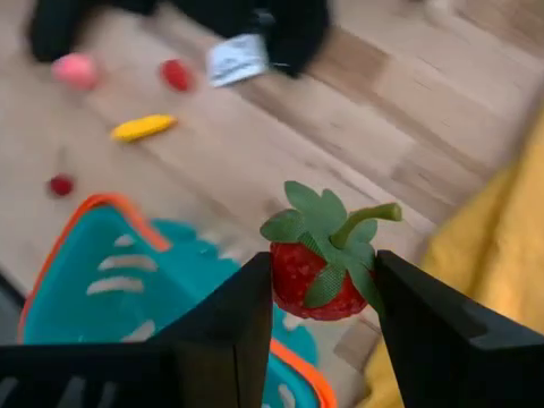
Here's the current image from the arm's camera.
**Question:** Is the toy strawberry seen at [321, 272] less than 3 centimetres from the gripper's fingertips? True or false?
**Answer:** True

